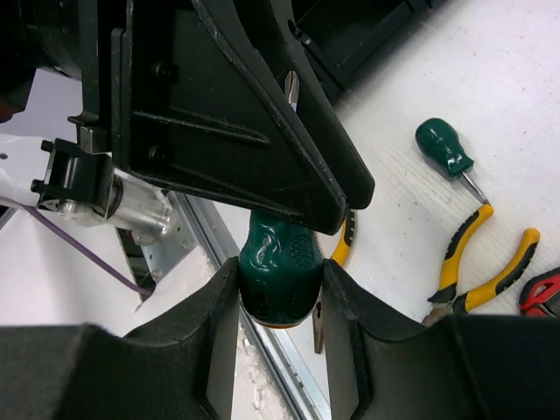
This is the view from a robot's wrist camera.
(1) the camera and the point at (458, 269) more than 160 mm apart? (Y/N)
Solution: Y
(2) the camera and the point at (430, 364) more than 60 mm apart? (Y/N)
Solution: N
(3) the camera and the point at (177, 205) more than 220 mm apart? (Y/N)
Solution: Y
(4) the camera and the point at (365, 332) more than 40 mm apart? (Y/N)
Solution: Y
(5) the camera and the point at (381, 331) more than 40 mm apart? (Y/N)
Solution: Y
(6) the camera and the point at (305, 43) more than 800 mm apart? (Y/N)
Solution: N
